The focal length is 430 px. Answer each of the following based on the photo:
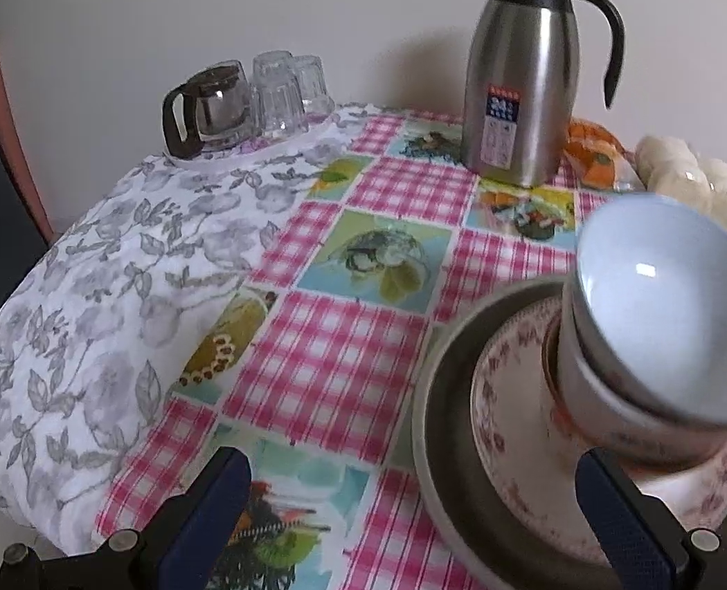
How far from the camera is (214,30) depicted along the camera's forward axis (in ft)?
2.114

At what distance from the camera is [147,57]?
0.713 metres

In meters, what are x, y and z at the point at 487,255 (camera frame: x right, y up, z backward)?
(0.114, 0.038, -0.381)

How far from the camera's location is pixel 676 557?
0.052 meters

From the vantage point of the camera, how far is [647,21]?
0.412m

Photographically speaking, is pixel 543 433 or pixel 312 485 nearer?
pixel 543 433

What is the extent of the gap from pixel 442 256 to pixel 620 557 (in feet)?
1.076

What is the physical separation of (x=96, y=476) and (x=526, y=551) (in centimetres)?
29.5

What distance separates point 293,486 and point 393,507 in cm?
6.4

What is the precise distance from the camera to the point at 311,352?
0.318m

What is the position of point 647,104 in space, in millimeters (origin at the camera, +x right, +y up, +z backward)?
(417, 306, -493)

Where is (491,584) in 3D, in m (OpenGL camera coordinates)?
(0.054, -0.126, -0.149)

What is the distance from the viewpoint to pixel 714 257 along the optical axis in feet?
0.522

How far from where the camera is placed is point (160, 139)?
851 millimetres

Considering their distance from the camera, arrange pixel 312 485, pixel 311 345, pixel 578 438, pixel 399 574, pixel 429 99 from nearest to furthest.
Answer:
1. pixel 578 438
2. pixel 399 574
3. pixel 312 485
4. pixel 311 345
5. pixel 429 99

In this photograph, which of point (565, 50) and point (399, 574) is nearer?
point (399, 574)

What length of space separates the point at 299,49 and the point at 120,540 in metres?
0.739

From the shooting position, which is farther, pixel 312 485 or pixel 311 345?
pixel 311 345

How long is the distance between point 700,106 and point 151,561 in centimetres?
75.7

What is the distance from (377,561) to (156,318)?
0.916 feet

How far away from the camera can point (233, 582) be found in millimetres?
195

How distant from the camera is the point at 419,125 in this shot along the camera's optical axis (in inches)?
22.98

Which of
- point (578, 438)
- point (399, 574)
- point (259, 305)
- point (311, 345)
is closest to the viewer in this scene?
point (578, 438)
